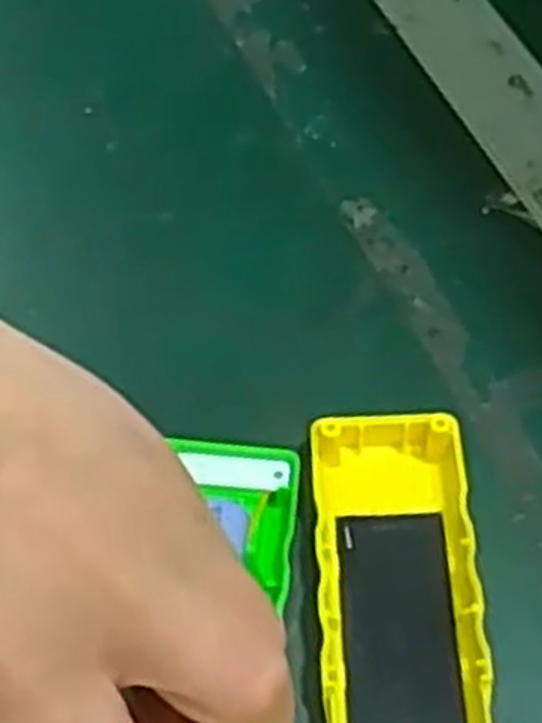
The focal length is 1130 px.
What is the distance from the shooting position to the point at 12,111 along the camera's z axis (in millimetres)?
404

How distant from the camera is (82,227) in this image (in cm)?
37.7

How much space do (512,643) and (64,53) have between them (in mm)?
262

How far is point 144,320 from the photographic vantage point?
0.360 metres

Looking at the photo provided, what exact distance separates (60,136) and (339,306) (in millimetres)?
120

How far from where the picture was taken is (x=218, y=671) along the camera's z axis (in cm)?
20.8

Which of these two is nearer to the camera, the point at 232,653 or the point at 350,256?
the point at 232,653

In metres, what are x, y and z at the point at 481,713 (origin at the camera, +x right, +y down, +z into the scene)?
(0.053, 0.088, 0.286)

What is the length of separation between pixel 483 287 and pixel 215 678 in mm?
198

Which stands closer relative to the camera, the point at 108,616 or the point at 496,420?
the point at 108,616

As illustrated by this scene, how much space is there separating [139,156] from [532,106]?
0.144 m

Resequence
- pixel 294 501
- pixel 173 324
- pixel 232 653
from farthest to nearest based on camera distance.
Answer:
pixel 173 324 → pixel 294 501 → pixel 232 653

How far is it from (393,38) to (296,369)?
14.9cm

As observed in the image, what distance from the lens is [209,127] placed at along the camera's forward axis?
0.400 meters

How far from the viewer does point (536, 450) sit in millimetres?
340

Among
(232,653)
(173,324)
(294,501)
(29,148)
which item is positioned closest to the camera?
(232,653)

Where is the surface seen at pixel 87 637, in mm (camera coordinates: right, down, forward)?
(-34, 51, 211)

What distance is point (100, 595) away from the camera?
21.0 cm

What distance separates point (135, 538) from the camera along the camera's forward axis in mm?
216

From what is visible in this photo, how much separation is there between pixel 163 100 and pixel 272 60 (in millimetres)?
45

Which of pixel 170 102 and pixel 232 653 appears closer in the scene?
pixel 232 653

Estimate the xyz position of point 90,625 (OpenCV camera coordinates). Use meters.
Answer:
(-0.033, 0.049, 0.211)

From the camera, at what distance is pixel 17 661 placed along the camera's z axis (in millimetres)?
211
